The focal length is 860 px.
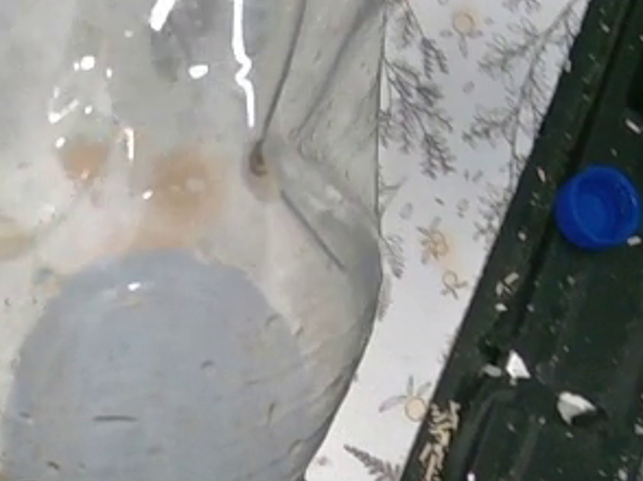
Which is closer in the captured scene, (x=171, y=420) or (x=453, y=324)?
(x=171, y=420)

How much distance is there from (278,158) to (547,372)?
0.958ft

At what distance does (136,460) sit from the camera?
7.0 cm

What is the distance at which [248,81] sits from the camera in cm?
7.2

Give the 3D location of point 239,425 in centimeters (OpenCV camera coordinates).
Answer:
(-0.7, 1.6, 7.3)

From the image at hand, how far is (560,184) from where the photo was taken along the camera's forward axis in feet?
1.223

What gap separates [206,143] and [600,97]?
346mm

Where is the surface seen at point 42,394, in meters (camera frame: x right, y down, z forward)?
(-0.023, 0.013, 0.069)

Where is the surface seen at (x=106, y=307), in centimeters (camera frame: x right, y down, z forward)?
(-1.7, 0.5, 6.7)

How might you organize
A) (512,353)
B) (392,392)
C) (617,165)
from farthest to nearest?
(617,165), (512,353), (392,392)

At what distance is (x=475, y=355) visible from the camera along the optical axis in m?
0.339

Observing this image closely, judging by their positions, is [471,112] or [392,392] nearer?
[392,392]

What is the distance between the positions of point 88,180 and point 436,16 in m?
0.322

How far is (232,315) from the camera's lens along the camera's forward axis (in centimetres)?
7.0

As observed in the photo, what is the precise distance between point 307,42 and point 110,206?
0.87 inches

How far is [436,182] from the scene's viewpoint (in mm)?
349

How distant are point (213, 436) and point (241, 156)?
24mm

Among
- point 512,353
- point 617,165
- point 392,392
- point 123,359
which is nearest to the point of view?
point 123,359

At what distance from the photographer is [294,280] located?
7.3 centimetres

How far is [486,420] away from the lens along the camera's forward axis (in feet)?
1.088

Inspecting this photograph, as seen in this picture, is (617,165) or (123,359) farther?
(617,165)

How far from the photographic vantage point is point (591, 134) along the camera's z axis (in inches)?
15.11
